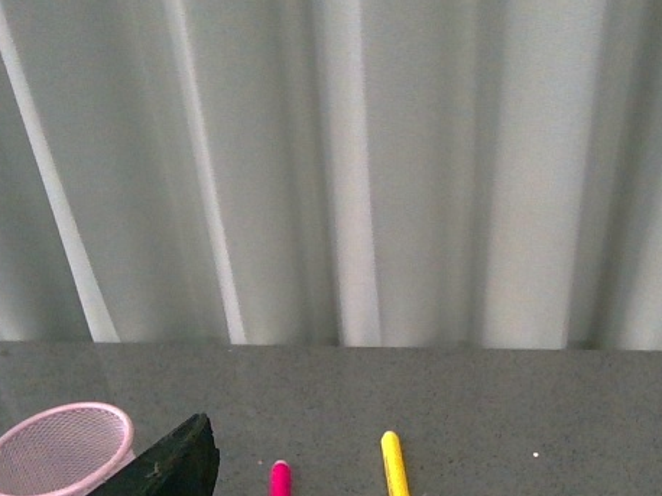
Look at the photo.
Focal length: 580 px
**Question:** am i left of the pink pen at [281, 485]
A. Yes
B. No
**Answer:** B.

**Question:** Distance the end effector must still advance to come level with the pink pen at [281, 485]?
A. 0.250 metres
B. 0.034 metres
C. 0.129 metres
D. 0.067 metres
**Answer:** A.

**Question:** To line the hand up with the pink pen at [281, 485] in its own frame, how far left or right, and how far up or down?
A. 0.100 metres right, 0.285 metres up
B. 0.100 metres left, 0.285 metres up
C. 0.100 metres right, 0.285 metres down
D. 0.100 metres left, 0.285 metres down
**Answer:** D.

